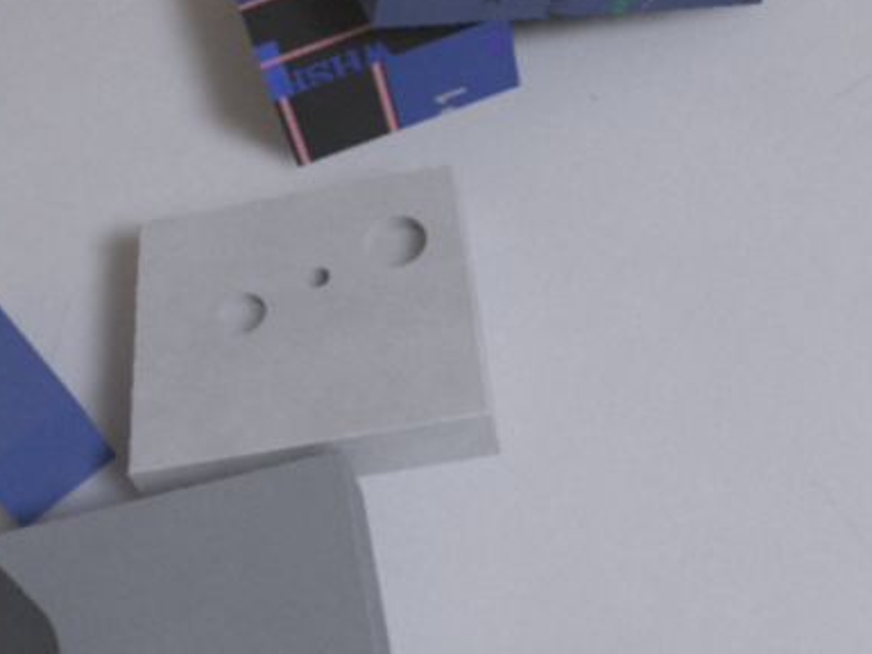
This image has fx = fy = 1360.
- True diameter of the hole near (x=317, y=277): 0.6 centimetres
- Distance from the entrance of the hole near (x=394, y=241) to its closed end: 0.6 centimetres
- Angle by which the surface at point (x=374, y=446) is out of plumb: 0 deg
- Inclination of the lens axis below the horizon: 54 deg
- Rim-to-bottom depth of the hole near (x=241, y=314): 0.5 centimetres
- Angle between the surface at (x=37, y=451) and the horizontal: 90 deg
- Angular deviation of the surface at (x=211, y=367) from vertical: 90 deg
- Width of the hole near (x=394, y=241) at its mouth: 1.7 centimetres
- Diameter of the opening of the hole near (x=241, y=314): 1.3 centimetres
